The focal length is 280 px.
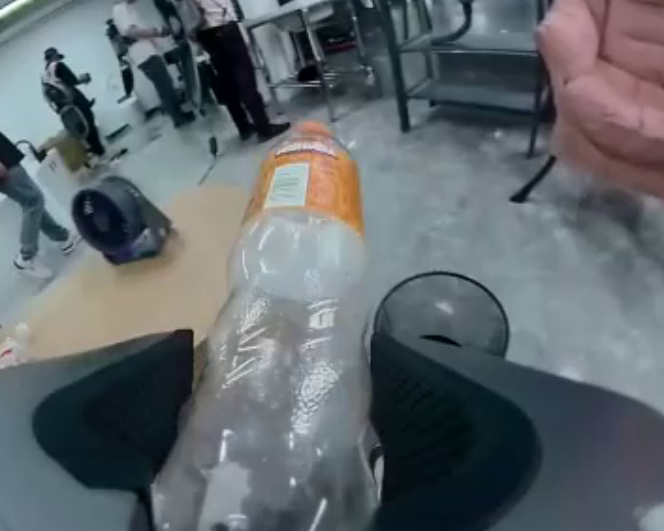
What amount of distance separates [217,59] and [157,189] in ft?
3.346

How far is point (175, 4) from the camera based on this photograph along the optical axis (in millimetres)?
949

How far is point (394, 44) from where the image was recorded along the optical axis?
1.046 m

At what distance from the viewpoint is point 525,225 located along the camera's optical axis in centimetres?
87.7

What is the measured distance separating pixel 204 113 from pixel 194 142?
834 millimetres

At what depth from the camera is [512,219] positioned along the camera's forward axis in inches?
35.64

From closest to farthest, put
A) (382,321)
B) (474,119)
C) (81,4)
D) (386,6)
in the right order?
(382,321)
(386,6)
(474,119)
(81,4)

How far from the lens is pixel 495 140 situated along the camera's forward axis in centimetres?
116.9

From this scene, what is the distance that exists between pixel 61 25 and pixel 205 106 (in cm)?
308.9

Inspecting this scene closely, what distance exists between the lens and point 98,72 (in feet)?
9.595

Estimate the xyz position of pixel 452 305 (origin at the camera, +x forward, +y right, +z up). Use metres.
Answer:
(0.596, 0.250, -0.089)

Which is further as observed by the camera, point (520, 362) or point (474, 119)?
point (474, 119)

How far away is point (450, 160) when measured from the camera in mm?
1168

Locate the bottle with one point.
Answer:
[279, 343]

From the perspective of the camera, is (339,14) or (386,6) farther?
(339,14)

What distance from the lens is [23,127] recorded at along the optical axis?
248.5 cm

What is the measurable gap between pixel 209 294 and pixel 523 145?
136.7cm

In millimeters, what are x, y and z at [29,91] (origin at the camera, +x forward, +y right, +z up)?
(2287, -4608, 2417)
